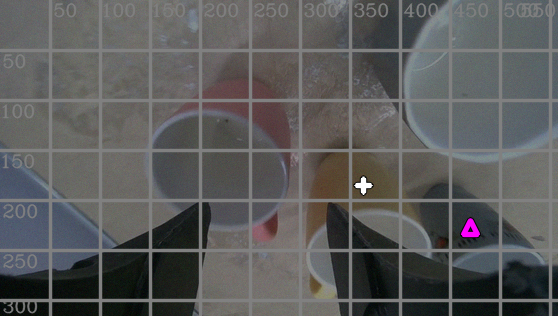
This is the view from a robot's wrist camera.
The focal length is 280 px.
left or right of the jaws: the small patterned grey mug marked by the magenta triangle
right
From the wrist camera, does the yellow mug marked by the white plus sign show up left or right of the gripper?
right
